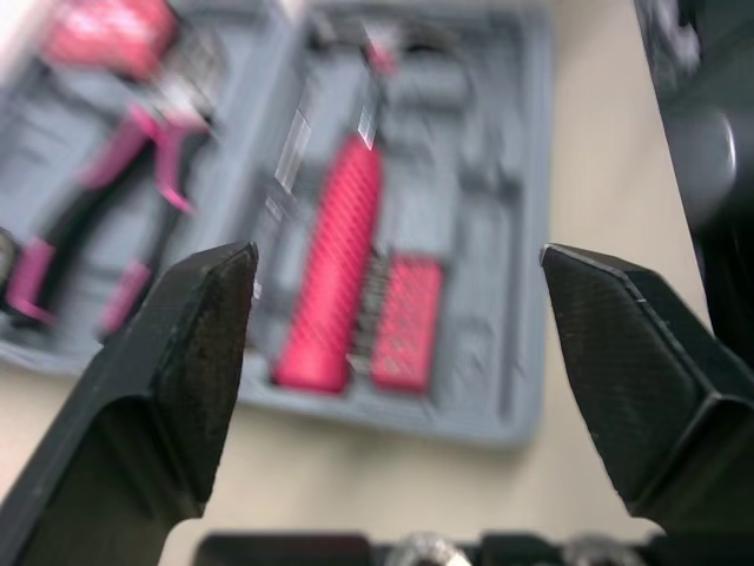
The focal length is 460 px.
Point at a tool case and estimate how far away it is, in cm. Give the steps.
Position in the image: (464, 199)
Edges: (191, 219), (546, 225)
Apparent span = sqrt((546 - 191)^2 + (225 - 219)^2) = 355 px
Physical span ≈ 13.5 cm
Distance = focal length * physical span / apparent span = 460 * 13.5 / 355 = 17.5 cm
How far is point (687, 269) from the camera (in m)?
0.183
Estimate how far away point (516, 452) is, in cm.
15.3
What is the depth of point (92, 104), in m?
0.213
